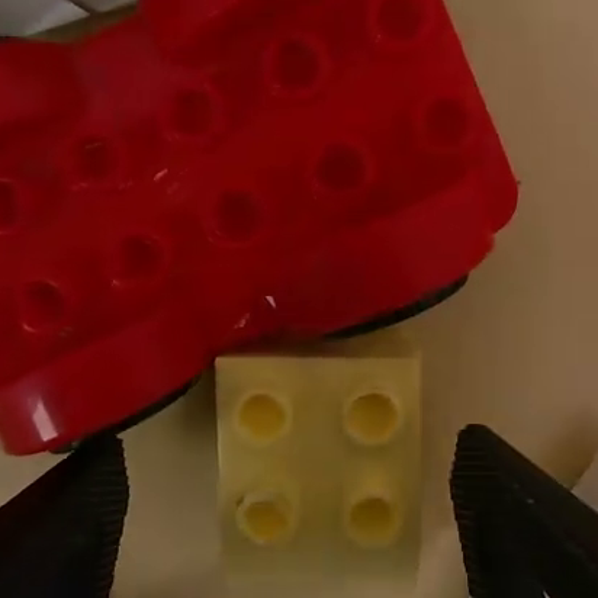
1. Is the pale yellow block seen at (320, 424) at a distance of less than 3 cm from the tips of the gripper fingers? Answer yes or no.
Yes
